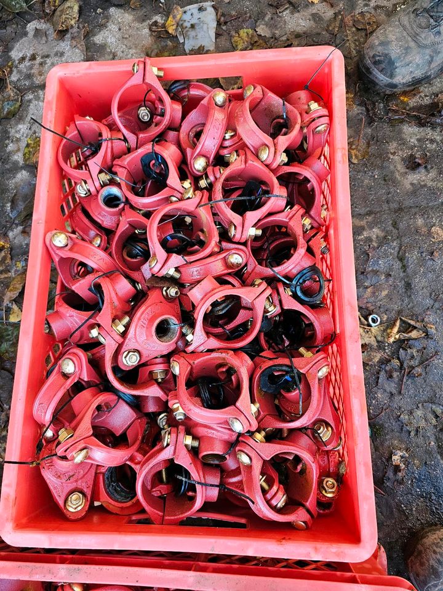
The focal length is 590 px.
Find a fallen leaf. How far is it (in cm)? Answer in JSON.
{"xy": [247, 40], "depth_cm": 99.4}
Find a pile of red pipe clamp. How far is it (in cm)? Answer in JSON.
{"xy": [192, 309], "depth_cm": 69.8}
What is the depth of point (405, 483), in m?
0.86
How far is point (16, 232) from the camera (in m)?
0.97
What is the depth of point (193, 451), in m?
0.66
